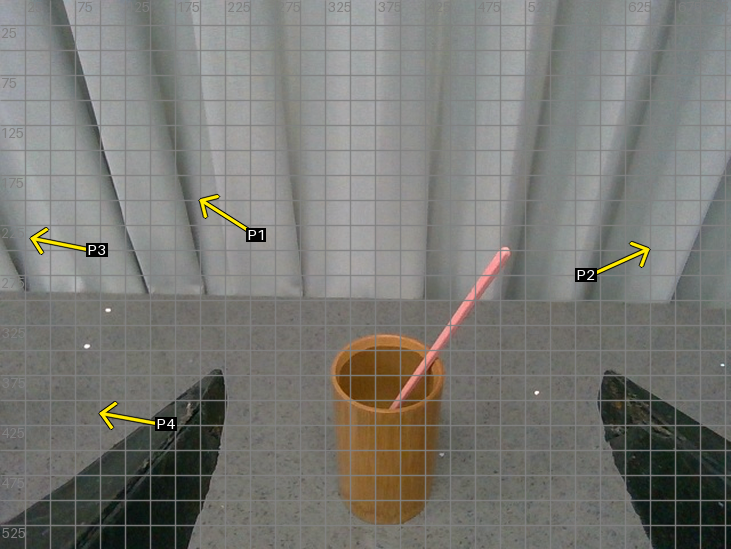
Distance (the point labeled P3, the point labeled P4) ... 32.5 centimeters.
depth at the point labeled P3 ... 63.0 centimeters.
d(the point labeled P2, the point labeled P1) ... 60.7 centimeters.
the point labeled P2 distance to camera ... 62.4 centimeters.
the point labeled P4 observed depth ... 45.9 centimeters.
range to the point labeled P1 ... 59.2 centimeters.
